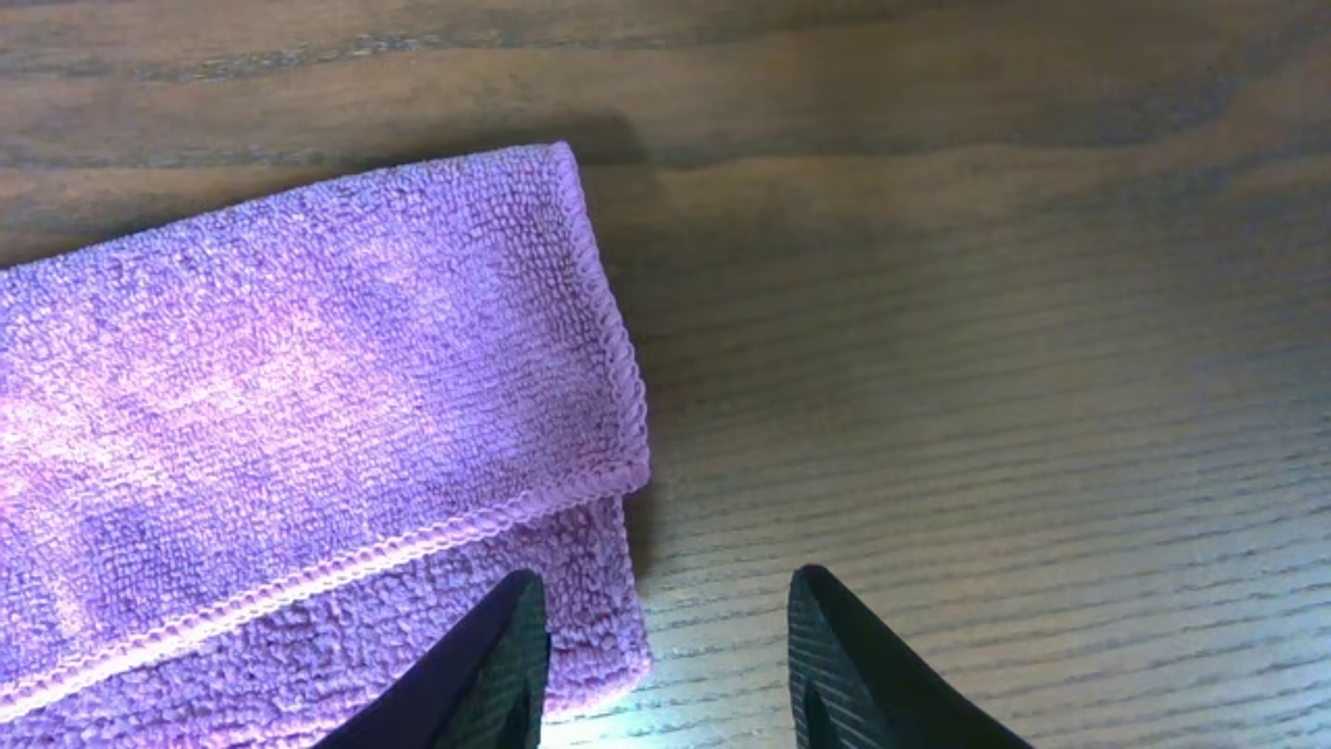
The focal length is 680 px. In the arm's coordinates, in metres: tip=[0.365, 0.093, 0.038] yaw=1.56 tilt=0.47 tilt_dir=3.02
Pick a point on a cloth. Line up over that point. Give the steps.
Cloth: pixel (325, 412)
Spot straight below the gripper: (647, 544)
Offset right in the picture ≈ -0.060 m
Offset up in the picture ≈ 0.027 m
Picture right, in the arm's axes = (cos(yaw), sin(yaw)) = (cos(1.56), sin(1.56)) = (0.011, 1.000)
Picture up, in the arm's axes = (-sin(yaw), cos(yaw)) = (-1.000, 0.011)
Move = offset right * picture right + offset up * picture up = -0.060 * (0.011, 1.000) + 0.027 * (-1.000, 0.011) = (-0.028, -0.060) m
Target = tip + move = (0.365, 0.093) + (-0.028, -0.060) = (0.337, 0.033) m
Length of the move = sqrt((-0.028)^2 + (-0.060)^2) = 0.066 m
Lined up already (within 0.02 m)? 0.066 >= 0.02, so no
